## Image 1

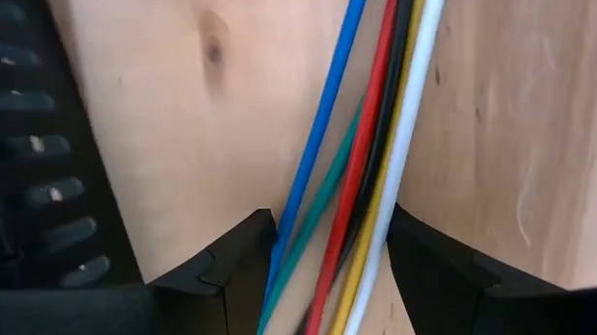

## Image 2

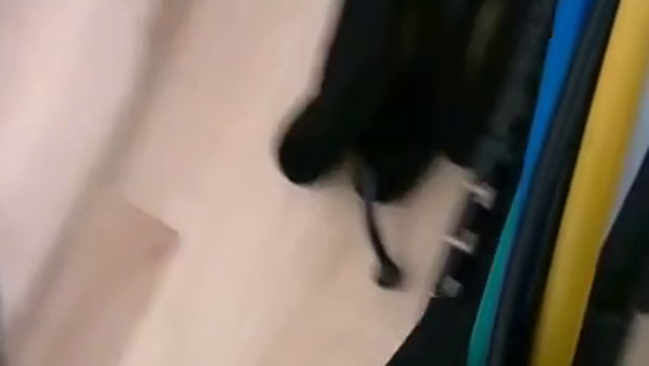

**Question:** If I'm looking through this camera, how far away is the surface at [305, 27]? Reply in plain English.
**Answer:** Relative to the camera, the surface at [305, 27] sits at a depth of 8.5 inches.

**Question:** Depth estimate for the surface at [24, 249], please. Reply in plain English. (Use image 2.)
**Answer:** In camera coordinates, the surface at [24, 249] has a depth of 10.2 inches.

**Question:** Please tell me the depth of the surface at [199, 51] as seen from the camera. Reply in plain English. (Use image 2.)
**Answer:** The range from the camera to the surface at [199, 51] is 9.1 inches.

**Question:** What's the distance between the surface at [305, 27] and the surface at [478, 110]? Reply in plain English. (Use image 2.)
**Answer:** Between the surface at [305, 27] and the surface at [478, 110], the distance is 2.9 inches.

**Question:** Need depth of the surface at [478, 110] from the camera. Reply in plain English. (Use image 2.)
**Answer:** Looking through the camera, the surface at [478, 110] is about 6.8 inches away.

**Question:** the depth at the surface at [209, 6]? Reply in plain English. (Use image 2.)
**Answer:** Seen from the camera, the surface at [209, 6] lies at a depth of 9.1 inches.

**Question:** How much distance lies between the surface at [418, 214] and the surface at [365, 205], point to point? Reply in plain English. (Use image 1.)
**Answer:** From the surface at [418, 214] to the surface at [365, 205] it is 0.7 inches.

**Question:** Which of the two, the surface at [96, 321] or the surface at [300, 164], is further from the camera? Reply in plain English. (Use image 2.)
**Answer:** Of the surface at [96, 321] and the surface at [300, 164], the one farther from the camera is the surface at [96, 321].

